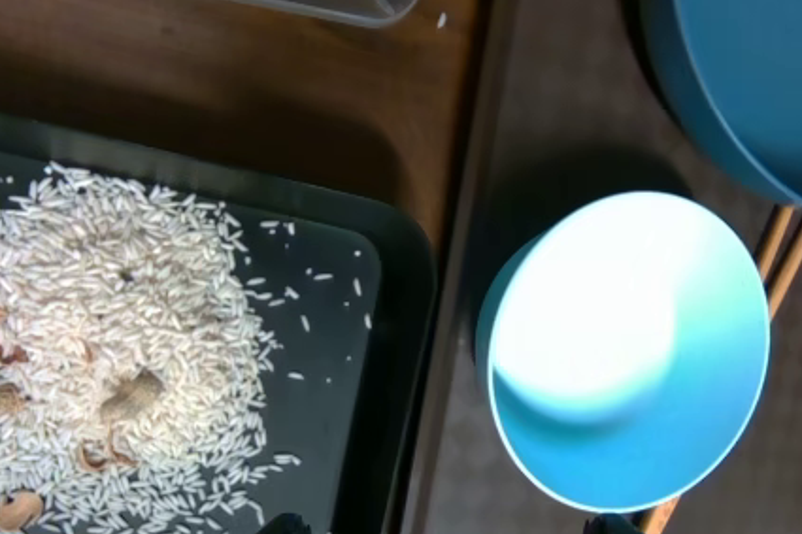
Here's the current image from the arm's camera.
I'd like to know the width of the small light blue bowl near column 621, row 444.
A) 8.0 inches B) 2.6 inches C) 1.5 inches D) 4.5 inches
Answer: D
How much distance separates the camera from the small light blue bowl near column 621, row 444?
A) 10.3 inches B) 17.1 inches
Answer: A
